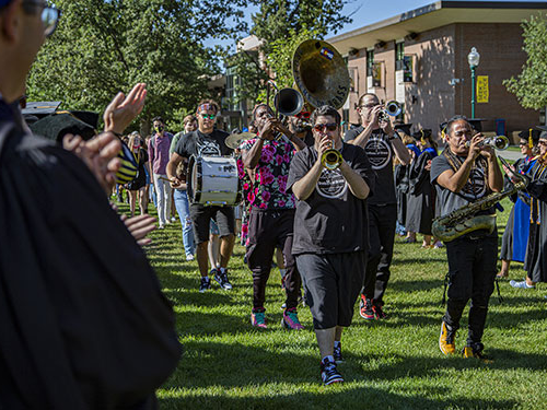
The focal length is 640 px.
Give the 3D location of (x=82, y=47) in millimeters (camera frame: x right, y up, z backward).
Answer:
(-11567, 9555, -39077)

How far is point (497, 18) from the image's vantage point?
3747 centimetres

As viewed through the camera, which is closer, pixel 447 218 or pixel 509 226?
pixel 447 218

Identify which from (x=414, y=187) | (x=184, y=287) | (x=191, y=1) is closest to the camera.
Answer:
(x=184, y=287)

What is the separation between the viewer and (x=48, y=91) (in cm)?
4007

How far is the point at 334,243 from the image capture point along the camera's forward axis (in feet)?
16.9

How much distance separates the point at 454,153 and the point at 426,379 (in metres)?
2.02

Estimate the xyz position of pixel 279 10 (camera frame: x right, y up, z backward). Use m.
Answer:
(0.32, 10.37, -33.95)

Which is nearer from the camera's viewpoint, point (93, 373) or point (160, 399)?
point (93, 373)

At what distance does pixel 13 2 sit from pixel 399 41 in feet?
144

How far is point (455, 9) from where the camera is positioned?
35.6 metres

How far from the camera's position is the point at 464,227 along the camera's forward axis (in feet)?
18.0

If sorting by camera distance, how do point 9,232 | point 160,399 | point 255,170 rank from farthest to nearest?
point 255,170
point 160,399
point 9,232

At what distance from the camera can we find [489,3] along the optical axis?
117ft

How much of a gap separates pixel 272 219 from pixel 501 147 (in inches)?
96.1

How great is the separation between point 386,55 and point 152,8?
16.6 metres

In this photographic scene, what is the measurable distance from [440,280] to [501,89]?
112 ft

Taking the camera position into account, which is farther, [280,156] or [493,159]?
[280,156]

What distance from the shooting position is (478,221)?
5489 millimetres

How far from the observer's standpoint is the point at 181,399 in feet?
15.6

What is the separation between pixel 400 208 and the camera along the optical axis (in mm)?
12538

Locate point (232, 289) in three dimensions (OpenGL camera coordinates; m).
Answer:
(-0.56, -1.14, -8.67)

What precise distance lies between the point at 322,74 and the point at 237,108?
5854 cm
